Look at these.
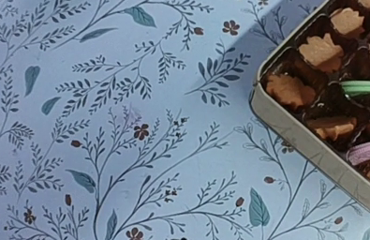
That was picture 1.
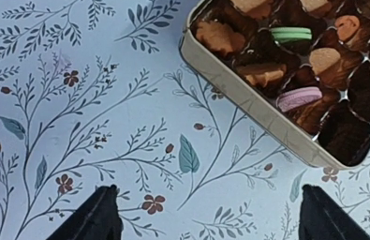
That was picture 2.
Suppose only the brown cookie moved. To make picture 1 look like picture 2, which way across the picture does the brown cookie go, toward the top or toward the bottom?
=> toward the top
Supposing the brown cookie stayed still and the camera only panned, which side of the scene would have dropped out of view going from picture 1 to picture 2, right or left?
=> left
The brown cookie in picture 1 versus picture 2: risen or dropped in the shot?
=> dropped
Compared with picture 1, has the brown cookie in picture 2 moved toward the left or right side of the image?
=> left
